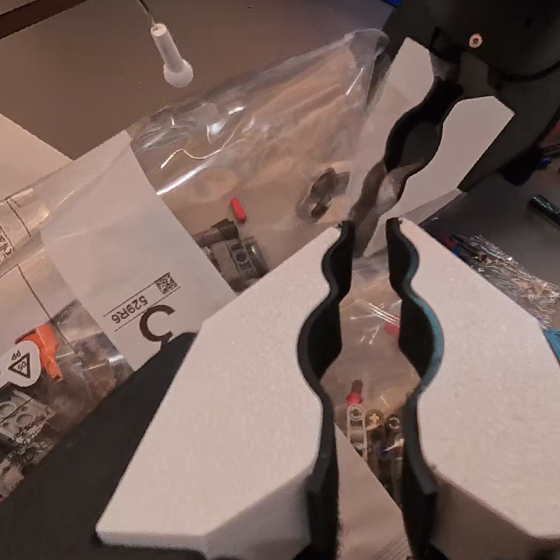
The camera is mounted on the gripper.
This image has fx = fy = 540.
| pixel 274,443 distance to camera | 75 mm |
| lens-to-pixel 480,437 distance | 71 mm |
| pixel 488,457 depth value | 68 mm |
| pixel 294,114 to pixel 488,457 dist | 174 mm |
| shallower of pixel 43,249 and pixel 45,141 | Pixel 43,249 |
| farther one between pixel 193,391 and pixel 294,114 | Pixel 294,114 |
